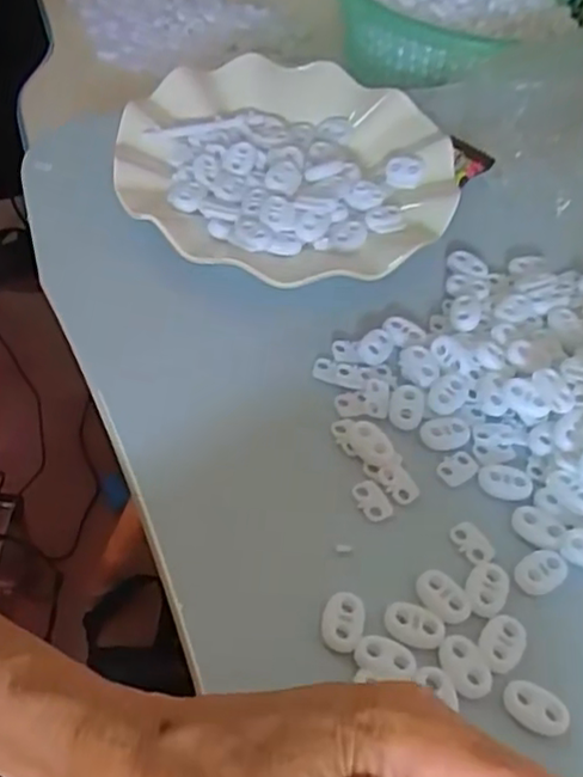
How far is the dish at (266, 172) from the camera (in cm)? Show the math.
Opposite edges: (113, 153), (460, 193)
Real span ≈ 19.2 cm
Span in the image = sqrt((460 - 113)^2 + (193 - 153)^2) = 349 px
Focal length ≈ 770 px
Distance = focal length * real span / span in the image = 770 * 19.2 / 349 = 42.4 cm
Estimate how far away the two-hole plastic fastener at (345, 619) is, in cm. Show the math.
Opposite edges: (342, 591), (342, 653)
Real span ≈ 2.3 cm
Span in the image = 653 - 591 = 62 px
Distance = focal length * real span / span in the image = 770 * 2.3 / 62 = 28.6 cm
